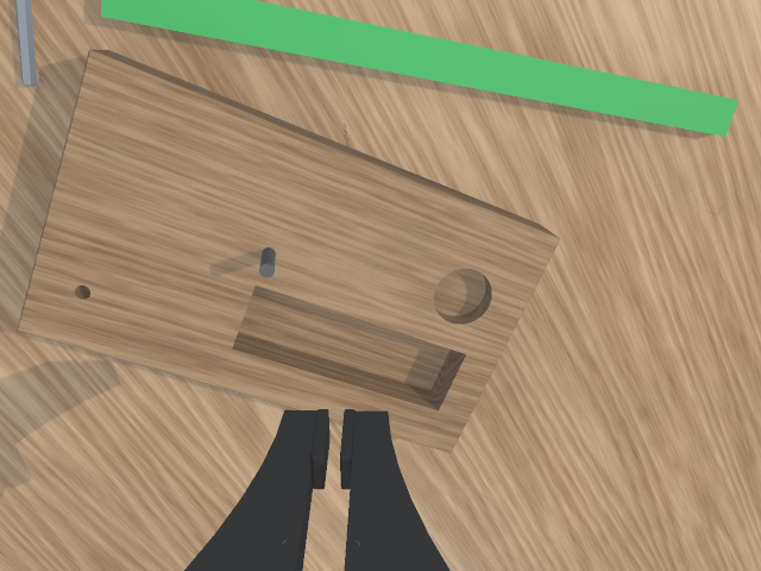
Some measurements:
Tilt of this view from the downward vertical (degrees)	22
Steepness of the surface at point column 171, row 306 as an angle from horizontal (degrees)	0
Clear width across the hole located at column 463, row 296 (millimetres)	19
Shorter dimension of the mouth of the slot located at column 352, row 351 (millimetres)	22
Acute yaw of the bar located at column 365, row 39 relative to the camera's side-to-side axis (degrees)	10
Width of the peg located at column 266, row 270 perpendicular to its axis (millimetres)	4
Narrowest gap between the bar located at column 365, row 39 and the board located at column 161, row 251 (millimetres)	8
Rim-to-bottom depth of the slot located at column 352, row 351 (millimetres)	13
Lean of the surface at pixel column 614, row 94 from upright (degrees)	90
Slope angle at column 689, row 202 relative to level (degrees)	0
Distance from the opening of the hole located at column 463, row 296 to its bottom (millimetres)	7
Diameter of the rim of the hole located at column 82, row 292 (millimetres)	4
